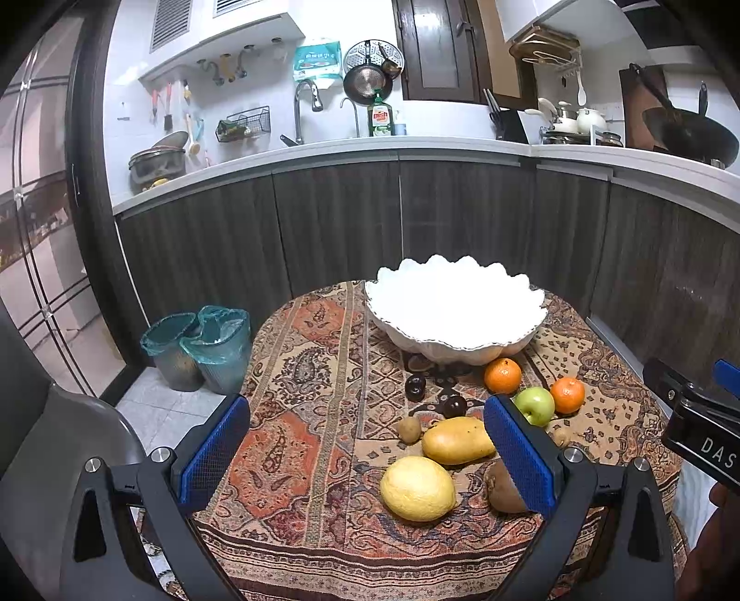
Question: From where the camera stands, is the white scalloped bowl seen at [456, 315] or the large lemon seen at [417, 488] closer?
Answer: large lemon

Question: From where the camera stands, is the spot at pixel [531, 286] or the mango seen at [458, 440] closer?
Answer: mango seen at [458, 440]

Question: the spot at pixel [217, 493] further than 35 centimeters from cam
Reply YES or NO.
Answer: NO.

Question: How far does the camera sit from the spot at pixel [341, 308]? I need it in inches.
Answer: 20.5

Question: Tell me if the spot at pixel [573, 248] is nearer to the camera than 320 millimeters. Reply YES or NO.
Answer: NO.

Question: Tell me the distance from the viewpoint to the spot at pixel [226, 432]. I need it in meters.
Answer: 0.084

